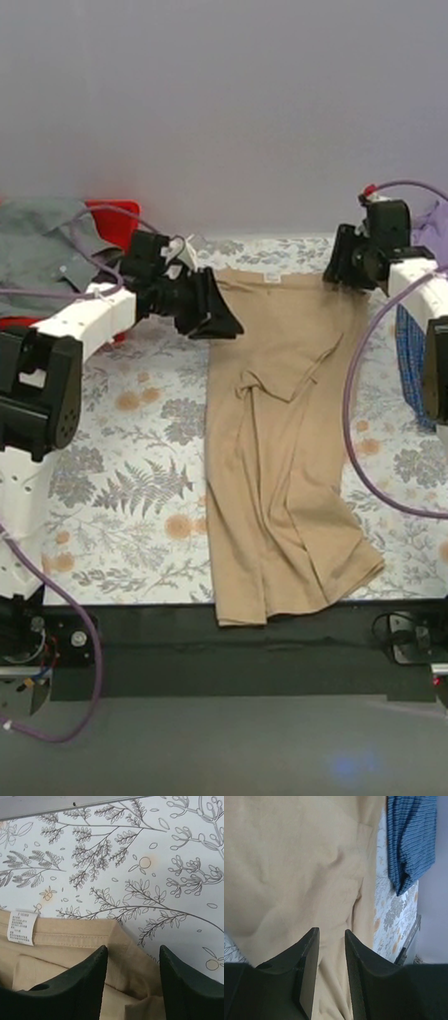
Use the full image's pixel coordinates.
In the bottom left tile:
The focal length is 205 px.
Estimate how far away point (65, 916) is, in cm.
18.2
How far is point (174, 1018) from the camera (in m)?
0.090
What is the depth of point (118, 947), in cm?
16.0
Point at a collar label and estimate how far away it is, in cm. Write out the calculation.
Pixel: (23, 927)
Edge pixels: (19, 942), (24, 911)
Apparent size = √((24 − 19)² + (942 − 911)²) = 31 px
Real size ≈ 3.1 cm
Depth = focal length × real size ÷ apparent size = 205 × 3.1 ÷ 31 = 20.5 cm
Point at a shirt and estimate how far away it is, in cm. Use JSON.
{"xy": [62, 952], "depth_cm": 18.1}
